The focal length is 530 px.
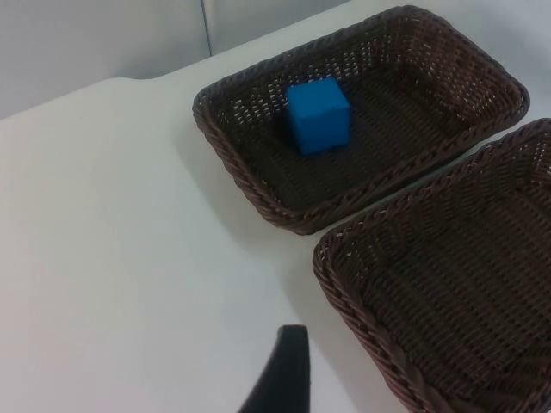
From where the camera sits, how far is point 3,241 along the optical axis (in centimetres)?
51.4

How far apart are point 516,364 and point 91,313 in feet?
1.175

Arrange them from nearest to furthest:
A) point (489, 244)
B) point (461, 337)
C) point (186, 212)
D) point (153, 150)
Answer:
point (461, 337)
point (489, 244)
point (186, 212)
point (153, 150)

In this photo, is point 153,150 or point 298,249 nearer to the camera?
point 298,249

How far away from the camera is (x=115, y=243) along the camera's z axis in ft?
1.672

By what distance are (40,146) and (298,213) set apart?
1.050 ft

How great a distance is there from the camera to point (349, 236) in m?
0.437

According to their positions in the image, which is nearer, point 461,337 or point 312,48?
point 461,337

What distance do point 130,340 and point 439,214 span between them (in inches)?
11.56

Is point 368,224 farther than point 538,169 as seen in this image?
No

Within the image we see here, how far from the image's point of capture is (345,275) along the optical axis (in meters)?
0.441

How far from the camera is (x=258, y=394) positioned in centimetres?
8.6

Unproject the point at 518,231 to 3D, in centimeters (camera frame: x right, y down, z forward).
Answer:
(22.1, 1.4, 49.1)

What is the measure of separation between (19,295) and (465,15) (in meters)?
0.617

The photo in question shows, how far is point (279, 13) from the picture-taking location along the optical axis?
0.702 metres

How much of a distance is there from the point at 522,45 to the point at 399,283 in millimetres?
383

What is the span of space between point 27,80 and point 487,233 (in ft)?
1.672

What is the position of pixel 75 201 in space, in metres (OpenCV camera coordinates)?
(-0.207, -0.014, 0.539)

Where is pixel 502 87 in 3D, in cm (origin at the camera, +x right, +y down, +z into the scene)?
(21.9, -12.6, 52.4)

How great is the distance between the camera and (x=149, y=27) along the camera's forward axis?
2.034 feet

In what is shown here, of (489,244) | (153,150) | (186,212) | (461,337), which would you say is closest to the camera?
(461,337)

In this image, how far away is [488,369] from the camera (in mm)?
421

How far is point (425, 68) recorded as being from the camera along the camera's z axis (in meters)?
0.588
